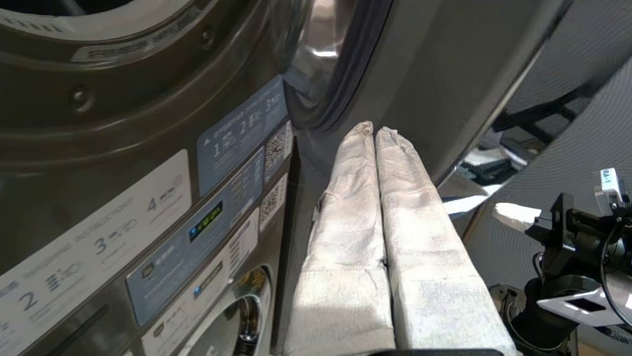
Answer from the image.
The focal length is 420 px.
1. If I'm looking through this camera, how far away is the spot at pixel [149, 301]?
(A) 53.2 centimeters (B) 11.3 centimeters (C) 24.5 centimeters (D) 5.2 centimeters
(A)
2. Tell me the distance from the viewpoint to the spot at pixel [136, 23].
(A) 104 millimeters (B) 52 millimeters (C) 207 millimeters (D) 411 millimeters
(D)
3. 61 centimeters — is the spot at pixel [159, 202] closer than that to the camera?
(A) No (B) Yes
(B)
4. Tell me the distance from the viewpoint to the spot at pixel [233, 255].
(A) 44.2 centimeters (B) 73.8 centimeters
(B)
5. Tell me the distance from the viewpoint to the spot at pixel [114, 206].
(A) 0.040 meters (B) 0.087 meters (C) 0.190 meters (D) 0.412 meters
(D)
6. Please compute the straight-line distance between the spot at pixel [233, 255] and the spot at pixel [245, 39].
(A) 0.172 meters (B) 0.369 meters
(B)
